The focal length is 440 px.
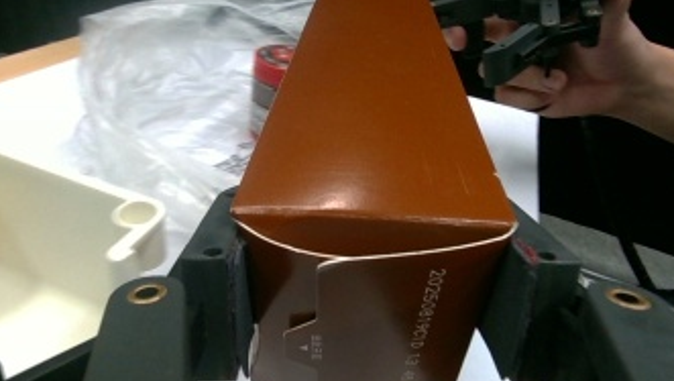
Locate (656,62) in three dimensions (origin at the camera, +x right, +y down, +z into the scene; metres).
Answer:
(0.240, -0.096, 0.342)

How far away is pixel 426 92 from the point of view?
133 mm

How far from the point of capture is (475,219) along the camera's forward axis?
3.14 inches

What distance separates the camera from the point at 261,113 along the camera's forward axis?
371 mm

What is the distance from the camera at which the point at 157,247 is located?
17.7 cm

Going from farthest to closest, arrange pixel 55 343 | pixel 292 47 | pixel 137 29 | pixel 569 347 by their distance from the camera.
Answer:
pixel 292 47, pixel 137 29, pixel 55 343, pixel 569 347

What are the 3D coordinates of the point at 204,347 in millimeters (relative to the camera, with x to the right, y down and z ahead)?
(-23, 27, 74)

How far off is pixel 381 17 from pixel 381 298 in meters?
0.166

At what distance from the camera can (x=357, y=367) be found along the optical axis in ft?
0.298

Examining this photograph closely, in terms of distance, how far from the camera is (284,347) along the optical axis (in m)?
0.089

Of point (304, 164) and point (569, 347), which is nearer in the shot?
point (569, 347)

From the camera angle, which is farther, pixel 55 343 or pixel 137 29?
pixel 137 29

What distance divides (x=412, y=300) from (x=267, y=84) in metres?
0.300

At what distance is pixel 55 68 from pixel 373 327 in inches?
19.67

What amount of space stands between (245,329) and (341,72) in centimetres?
9.7

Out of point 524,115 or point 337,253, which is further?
point 524,115

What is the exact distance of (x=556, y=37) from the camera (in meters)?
0.269

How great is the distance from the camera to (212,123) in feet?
1.317

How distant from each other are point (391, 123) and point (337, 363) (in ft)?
0.185

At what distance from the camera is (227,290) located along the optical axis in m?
0.072

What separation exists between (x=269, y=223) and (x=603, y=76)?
1.170ft

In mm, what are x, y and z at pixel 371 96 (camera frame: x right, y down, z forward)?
(10, -27, 127)

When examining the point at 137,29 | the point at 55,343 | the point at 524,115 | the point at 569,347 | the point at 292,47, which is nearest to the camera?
the point at 569,347
